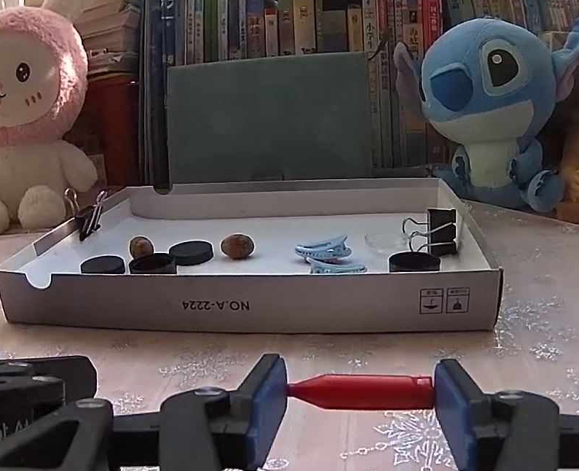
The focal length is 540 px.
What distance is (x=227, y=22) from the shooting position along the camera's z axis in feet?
2.00

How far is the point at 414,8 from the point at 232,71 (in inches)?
8.87

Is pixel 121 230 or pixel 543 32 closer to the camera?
pixel 121 230

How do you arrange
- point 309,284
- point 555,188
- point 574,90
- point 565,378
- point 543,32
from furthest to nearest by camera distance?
1. point 543,32
2. point 574,90
3. point 555,188
4. point 309,284
5. point 565,378

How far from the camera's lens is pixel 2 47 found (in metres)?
0.47

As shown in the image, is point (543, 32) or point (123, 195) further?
point (543, 32)

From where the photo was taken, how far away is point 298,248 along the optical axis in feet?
1.26

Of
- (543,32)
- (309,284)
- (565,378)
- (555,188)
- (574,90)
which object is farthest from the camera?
(543,32)

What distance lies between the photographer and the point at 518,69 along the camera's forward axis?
1.436ft

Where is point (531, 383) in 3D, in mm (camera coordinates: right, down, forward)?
(112, 70, 229)

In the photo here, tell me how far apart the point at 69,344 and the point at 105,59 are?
392 millimetres

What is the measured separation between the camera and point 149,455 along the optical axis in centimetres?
8.8

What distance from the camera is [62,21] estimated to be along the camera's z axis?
0.51 metres

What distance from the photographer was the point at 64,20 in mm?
509

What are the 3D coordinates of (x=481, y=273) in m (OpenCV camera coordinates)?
(0.098, 0.020, 0.267)

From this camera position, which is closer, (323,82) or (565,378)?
(565,378)

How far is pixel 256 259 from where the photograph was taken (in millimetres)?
399

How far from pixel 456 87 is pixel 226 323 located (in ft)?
1.02

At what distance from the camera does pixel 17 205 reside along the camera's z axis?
0.52 metres

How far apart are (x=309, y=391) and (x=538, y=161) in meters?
0.41

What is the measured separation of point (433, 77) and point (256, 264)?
24.7 cm

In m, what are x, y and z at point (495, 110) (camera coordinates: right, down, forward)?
(0.184, -0.114, 0.456)

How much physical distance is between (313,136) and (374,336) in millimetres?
311
